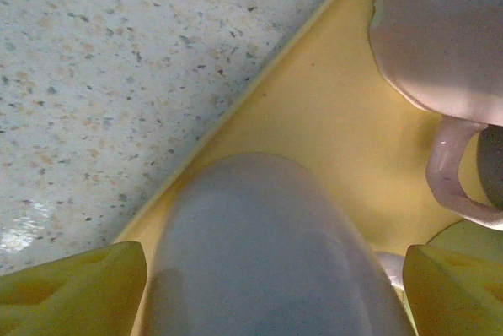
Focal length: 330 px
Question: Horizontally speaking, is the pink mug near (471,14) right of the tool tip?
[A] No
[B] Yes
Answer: B

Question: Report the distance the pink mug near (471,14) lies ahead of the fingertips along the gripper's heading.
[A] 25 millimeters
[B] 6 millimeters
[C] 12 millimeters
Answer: A

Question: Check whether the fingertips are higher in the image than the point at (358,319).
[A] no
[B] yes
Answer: B

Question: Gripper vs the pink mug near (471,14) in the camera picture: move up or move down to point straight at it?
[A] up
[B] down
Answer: A

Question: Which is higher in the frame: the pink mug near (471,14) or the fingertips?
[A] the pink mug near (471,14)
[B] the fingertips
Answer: A

